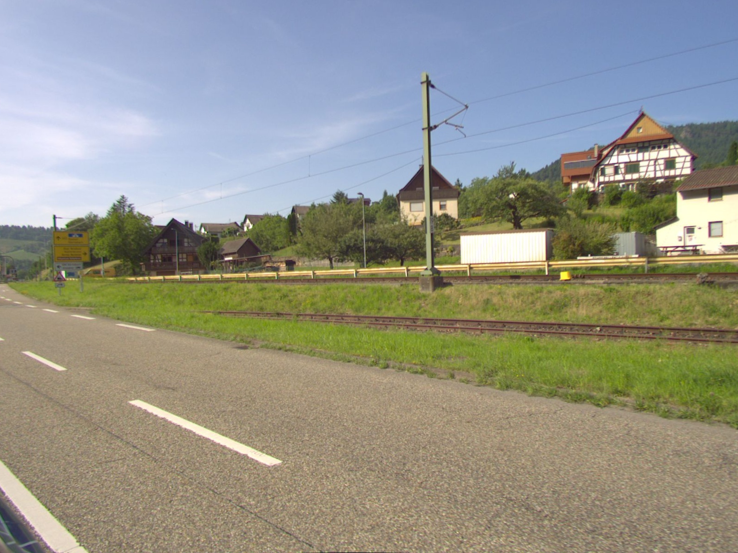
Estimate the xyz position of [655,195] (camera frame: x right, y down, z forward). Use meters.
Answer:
(33.51, -9.25, 54.81)

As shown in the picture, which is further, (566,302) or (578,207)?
(578,207)

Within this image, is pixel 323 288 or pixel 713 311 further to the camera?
pixel 323 288

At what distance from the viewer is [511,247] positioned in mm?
30848

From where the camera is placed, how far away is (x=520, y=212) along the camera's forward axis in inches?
2014

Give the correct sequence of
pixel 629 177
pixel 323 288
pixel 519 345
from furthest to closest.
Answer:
1. pixel 629 177
2. pixel 323 288
3. pixel 519 345

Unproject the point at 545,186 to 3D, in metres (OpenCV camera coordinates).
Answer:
(18.19, -9.04, 47.93)

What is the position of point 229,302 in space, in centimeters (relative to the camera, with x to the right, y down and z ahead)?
(-659, 120, 2159)

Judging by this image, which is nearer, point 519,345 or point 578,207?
point 519,345

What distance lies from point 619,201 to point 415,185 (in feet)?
98.3

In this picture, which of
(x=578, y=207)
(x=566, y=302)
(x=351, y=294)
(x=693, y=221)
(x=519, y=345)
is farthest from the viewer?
(x=578, y=207)

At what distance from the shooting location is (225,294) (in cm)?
2271

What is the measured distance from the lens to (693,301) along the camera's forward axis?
11.5m

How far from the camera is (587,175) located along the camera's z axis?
7380cm

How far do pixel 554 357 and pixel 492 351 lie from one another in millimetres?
1017

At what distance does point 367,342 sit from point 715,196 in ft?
128

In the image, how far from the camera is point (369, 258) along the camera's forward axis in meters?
40.7

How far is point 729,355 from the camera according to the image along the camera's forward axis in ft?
24.4

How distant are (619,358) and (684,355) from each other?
1.11 m

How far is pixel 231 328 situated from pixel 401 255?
106 ft

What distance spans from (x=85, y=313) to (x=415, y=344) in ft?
66.8

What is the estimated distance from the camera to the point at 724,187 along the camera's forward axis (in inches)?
1419

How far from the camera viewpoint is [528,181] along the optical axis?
47.3m
